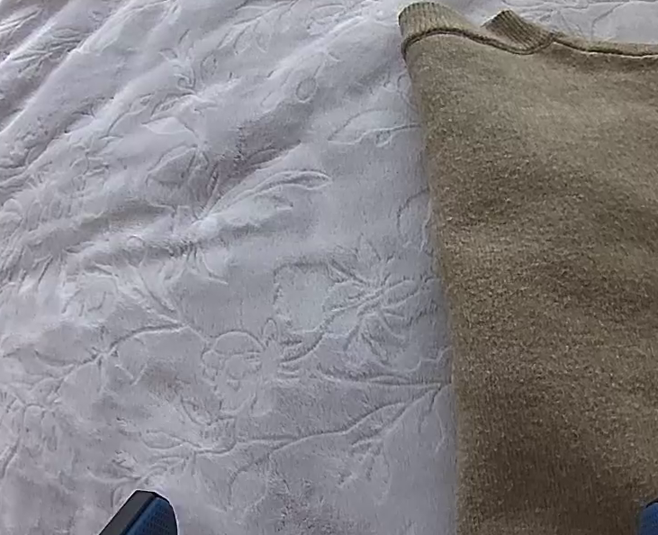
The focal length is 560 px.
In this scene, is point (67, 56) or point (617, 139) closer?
point (617, 139)

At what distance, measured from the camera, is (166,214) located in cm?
31.2

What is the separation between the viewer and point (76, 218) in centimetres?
32.8

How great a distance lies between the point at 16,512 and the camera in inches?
10.84

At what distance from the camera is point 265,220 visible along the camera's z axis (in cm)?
29.6

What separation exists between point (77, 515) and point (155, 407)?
0.081 meters

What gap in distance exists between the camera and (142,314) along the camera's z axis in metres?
0.294

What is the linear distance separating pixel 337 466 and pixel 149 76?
0.279 meters

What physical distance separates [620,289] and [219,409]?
0.635 ft

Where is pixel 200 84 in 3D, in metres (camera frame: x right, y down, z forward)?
(-0.084, -0.118, 0.338)

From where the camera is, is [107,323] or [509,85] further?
[107,323]

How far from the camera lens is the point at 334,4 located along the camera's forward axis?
1.112 ft

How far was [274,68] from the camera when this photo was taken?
329 mm

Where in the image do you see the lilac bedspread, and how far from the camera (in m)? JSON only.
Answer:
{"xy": [129, 225], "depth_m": 0.316}

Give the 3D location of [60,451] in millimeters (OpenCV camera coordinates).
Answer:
(-156, 98, 278)

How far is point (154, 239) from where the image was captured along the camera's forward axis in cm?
30.8

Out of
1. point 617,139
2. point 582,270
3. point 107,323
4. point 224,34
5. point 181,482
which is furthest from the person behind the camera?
point 224,34

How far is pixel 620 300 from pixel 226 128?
23.4 cm
